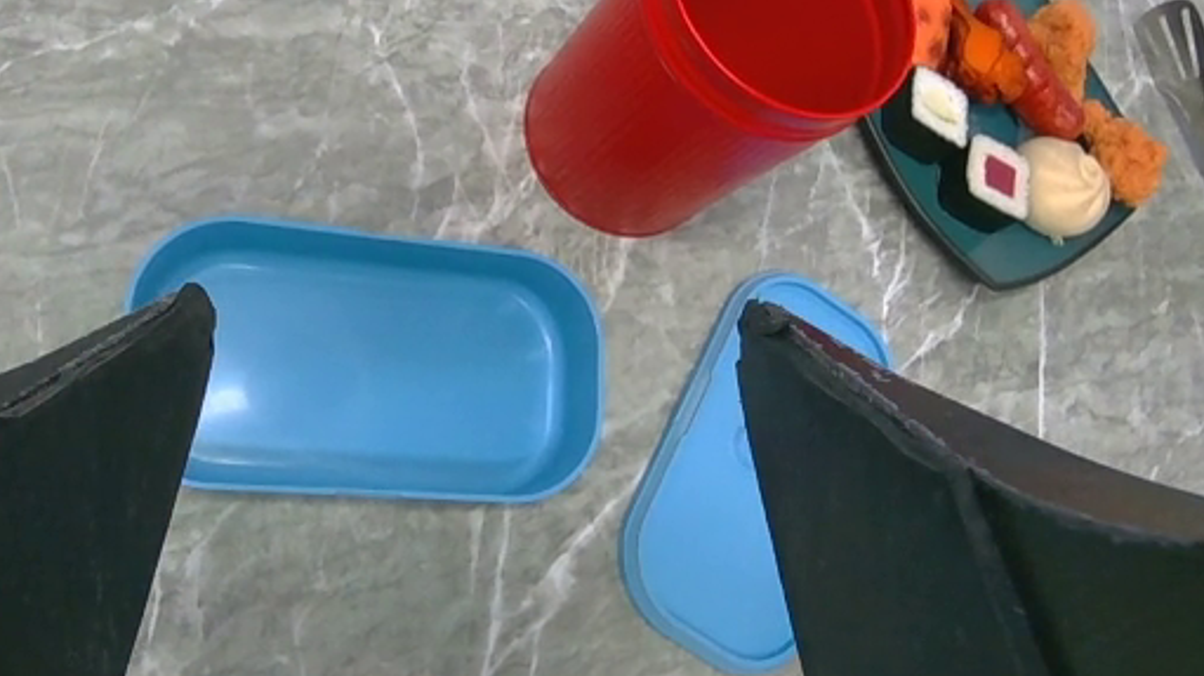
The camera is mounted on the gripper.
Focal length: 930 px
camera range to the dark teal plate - 19.8 inches
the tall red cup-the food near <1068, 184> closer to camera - The tall red cup
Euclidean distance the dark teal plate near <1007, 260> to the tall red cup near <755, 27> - 8.6 inches
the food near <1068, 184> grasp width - 1.7 inches
